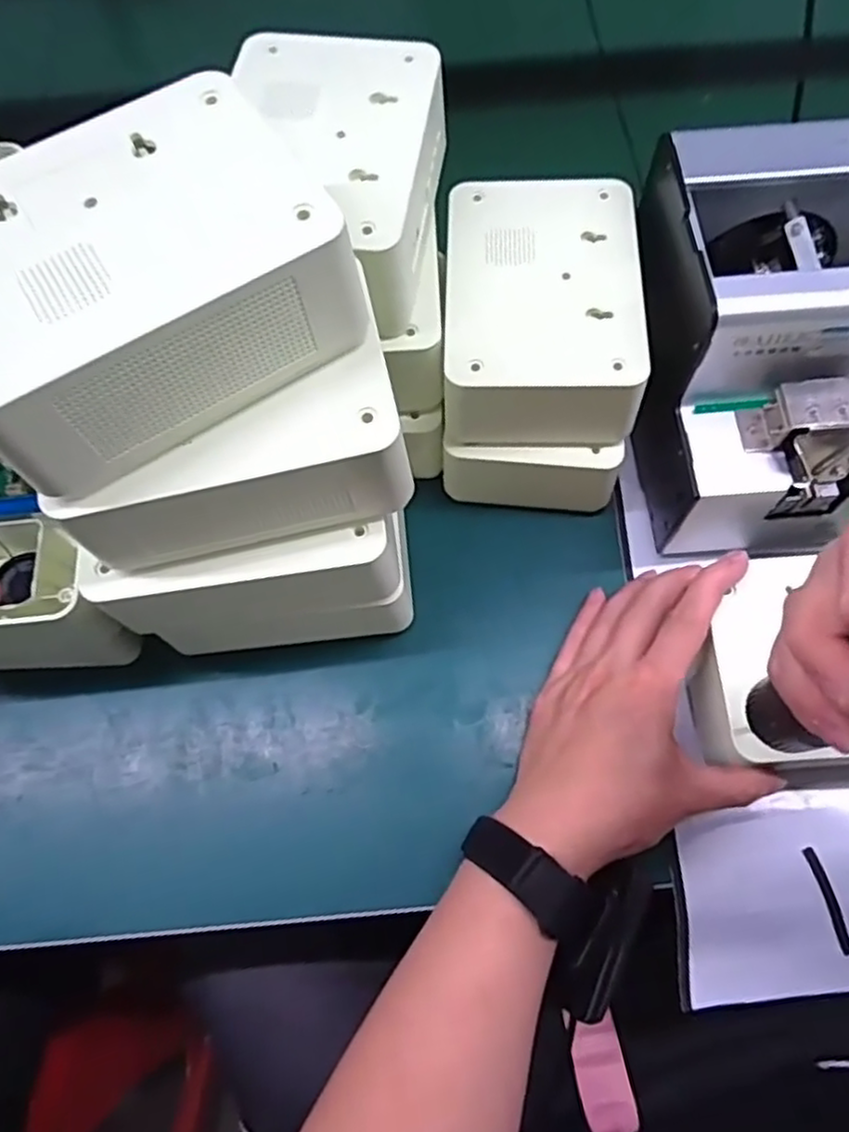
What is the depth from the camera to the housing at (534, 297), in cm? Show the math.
Edges: (547, 179), (547, 445)
True size across the view ≈ 14.8 cm
Apparent size = 445 - 179 = 266 px
Focal length ≈ 690 px
Depth = focal length · true size / apparent size = 690 · 14.8 / 266 = 38.4 cm
